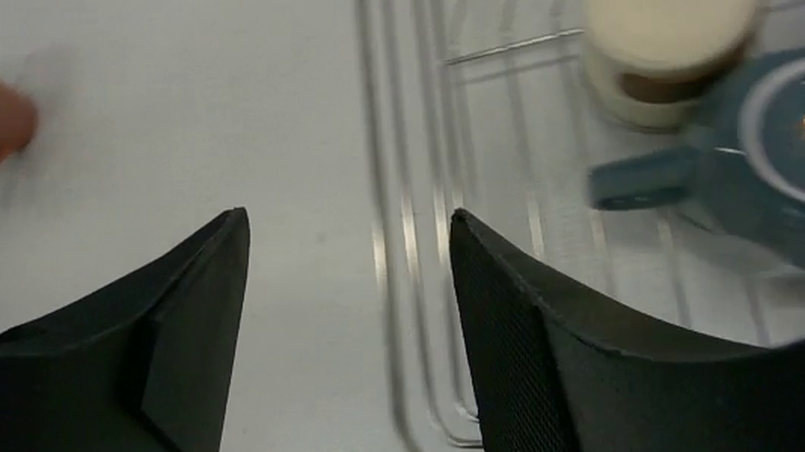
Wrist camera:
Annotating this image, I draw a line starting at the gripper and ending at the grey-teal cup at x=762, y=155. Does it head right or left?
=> Right.
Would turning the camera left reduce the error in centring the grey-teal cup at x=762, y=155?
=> No.
